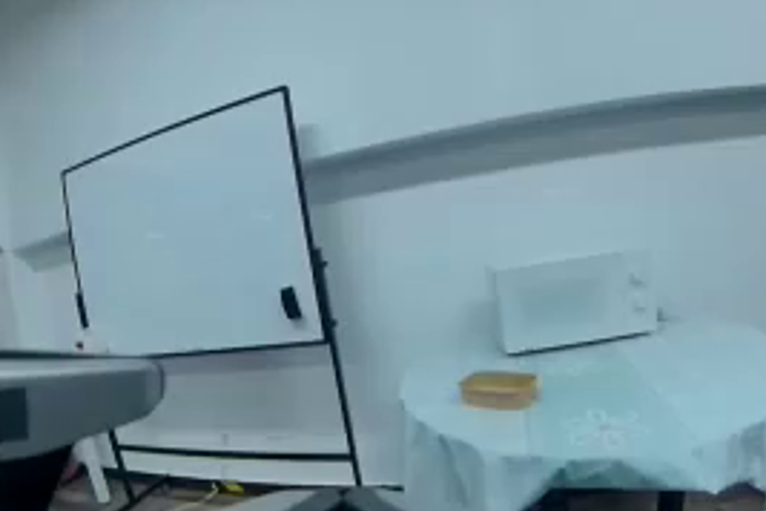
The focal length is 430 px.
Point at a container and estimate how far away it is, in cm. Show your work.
Pixel: (500, 391)
Edge pixels: (460, 390), (537, 390)
Size in pixels = 537 − 460 = 77 px
Real size ≈ 16.6 cm
Distance = focal length × real size ÷ size in pixels = 430 × 16.6 ÷ 77 = 92.7 cm
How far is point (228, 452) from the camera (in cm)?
179.2
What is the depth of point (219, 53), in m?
1.63
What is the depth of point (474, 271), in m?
1.58
